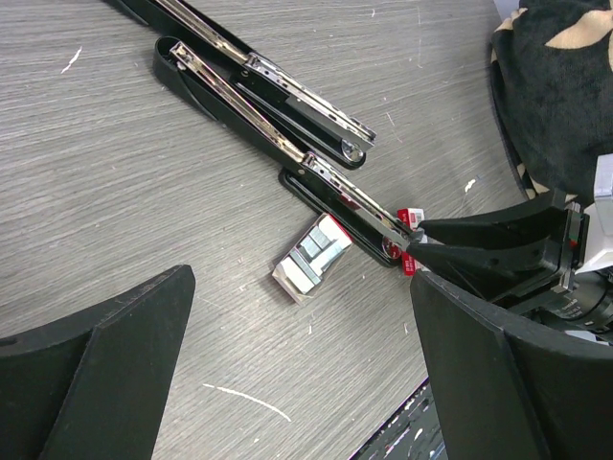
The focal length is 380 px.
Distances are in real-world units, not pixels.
How far is the spot at [186, 408] away from the spot at [400, 252]? Roughly 24.1cm in a straight line.
I'd like the distance from the camera to the spot at [495, 52]. About 57.4cm.
How far is the spot at [55, 445] from where the picture was taken? Looks like 7.2cm.
Now find how far the spot at [386, 334] is from the spot at [495, 52]. Estimated: 48.1cm.
Checking: how far is the spot at [386, 334] from my camera right now? Somewhere near 36.7cm.
How far back from the lens is the spot at [186, 408]? It's 25.7cm away.
Tell me: the spot at [400, 252] or the spot at [586, 305], which is nearer the camera? The spot at [586, 305] is nearer the lens.
